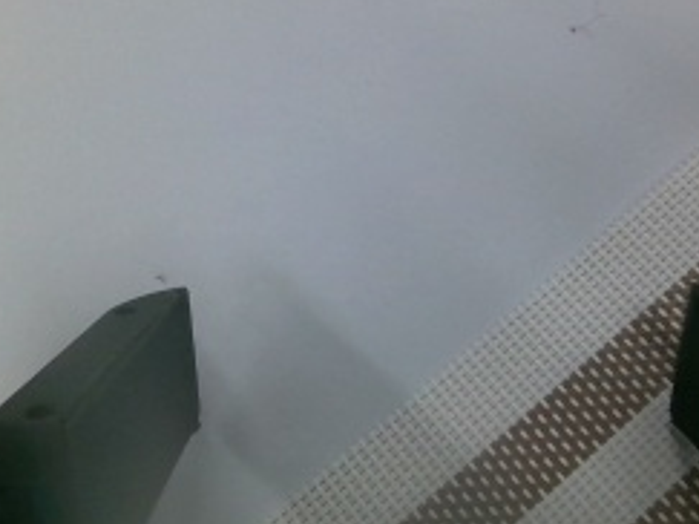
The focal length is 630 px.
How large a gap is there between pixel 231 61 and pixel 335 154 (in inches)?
1.29

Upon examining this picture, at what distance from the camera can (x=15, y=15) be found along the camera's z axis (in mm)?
149

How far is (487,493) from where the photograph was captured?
0.099 m

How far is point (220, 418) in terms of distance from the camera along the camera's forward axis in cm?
11.0

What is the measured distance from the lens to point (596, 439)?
0.099m

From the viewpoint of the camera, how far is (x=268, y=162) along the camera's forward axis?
0.414 feet

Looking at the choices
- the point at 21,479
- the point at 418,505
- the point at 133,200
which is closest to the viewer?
the point at 21,479

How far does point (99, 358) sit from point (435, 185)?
2.72 inches

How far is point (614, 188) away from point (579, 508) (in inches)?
2.24

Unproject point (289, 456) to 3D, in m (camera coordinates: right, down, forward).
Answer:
(-0.010, 0.033, 0.106)

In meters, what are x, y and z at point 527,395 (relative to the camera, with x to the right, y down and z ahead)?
(0.030, 0.023, 0.103)

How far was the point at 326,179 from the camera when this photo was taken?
0.123m

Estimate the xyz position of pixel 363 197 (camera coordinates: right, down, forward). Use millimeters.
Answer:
(3, -12, 121)

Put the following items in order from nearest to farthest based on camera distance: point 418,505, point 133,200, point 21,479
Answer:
point 21,479, point 418,505, point 133,200

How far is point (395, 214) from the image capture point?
118 mm

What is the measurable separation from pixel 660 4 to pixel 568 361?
0.077 meters

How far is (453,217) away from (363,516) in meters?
0.055

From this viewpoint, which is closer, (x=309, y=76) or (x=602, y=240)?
(x=602, y=240)

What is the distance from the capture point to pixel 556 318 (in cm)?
10.7

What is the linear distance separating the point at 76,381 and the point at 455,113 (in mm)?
86

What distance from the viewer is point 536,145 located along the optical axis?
0.119m

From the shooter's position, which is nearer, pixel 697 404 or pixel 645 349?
pixel 697 404

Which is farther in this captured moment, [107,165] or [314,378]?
[107,165]
